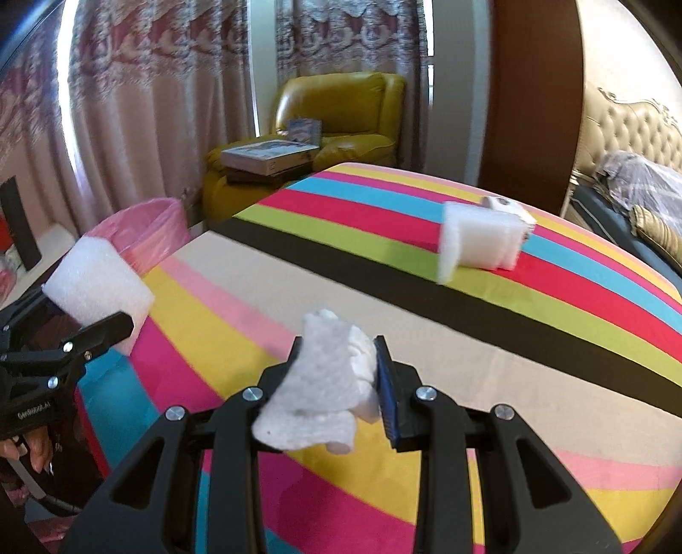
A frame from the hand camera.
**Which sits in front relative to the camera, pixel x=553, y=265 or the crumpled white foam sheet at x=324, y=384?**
the crumpled white foam sheet at x=324, y=384

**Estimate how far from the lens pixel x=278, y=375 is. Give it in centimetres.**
8.9 cm

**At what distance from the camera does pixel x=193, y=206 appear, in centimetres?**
131.6 cm

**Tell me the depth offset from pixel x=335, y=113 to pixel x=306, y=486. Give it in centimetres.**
-118.7 cm

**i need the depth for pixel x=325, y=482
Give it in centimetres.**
10.7 cm

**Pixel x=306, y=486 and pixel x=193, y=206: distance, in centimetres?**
156.8 cm

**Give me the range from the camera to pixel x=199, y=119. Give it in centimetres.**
111.1 cm

